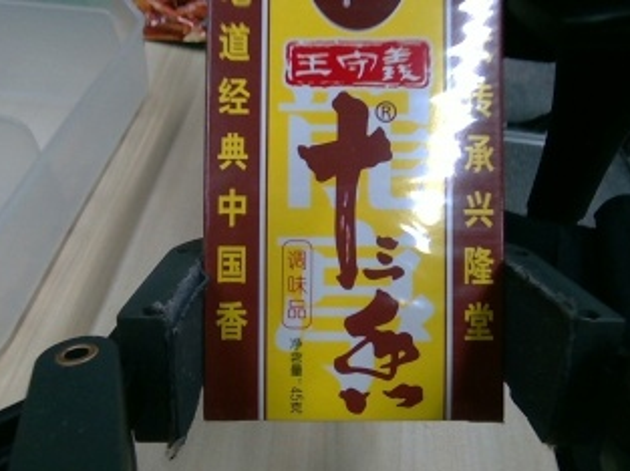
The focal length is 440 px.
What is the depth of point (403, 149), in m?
0.087
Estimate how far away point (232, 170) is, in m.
0.088
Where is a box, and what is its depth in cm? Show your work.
Location: (353, 224)
Edge pixels: (206, 210), (502, 210)
Size in pixels = 502 - 206 = 296 px
Physical size ~ 5.9 cm
Depth = focal length * physical size / size in pixels = 440 * 5.9 / 296 = 8.8 cm
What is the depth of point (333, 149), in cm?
8.8
